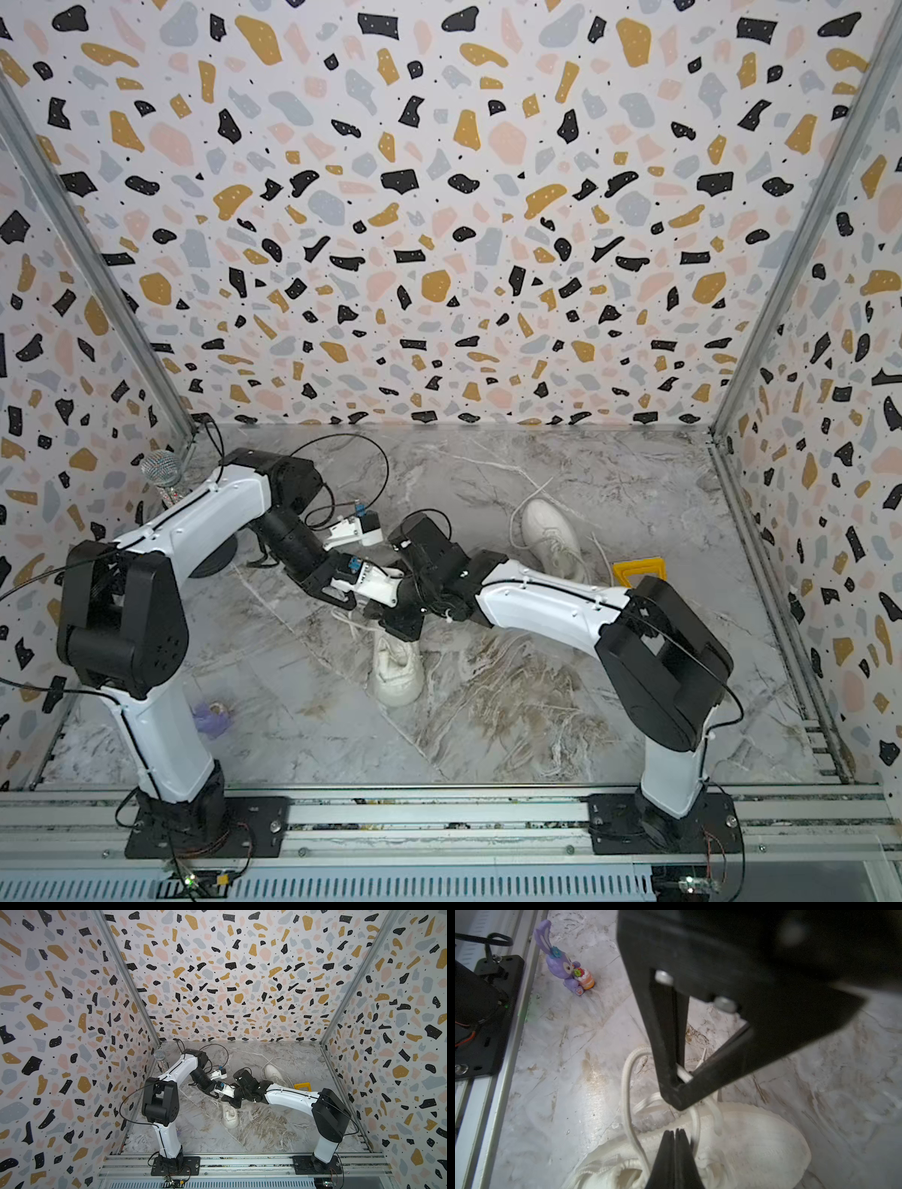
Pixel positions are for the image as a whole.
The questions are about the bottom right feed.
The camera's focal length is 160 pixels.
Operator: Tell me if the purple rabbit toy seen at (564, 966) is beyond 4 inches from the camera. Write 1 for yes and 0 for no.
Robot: 1
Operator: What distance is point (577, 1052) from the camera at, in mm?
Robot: 224 millimetres
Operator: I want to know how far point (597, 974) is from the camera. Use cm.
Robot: 27.4 centimetres
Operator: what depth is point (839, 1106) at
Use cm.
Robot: 20.5 centimetres
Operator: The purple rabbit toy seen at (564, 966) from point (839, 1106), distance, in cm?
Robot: 41.3 centimetres
